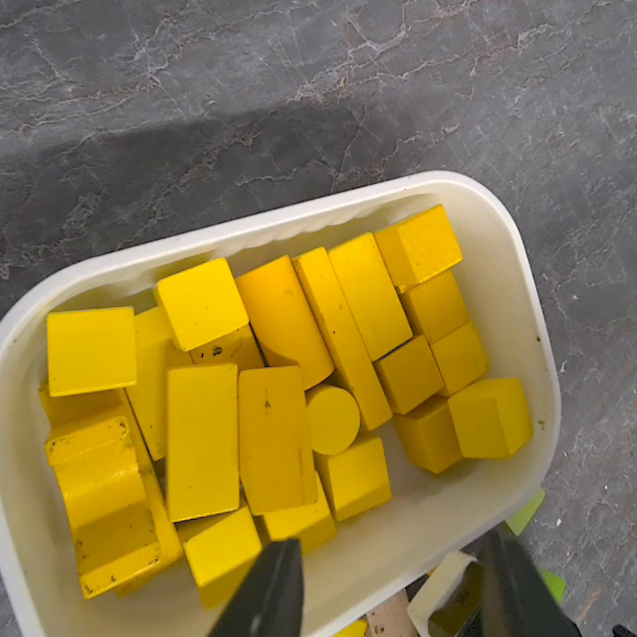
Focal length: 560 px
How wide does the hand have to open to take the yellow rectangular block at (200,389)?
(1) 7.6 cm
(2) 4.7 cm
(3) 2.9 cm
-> 3
